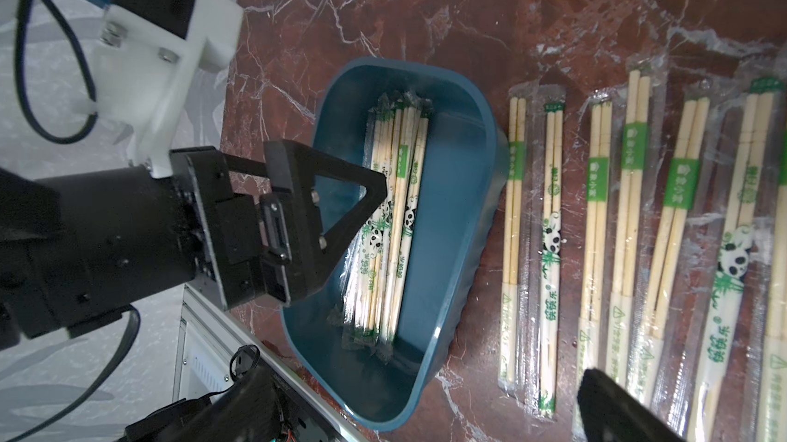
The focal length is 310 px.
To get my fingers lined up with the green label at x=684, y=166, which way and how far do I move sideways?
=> 146 millimeters right
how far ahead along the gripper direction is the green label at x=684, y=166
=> 105 millimeters
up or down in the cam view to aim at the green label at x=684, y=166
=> Up
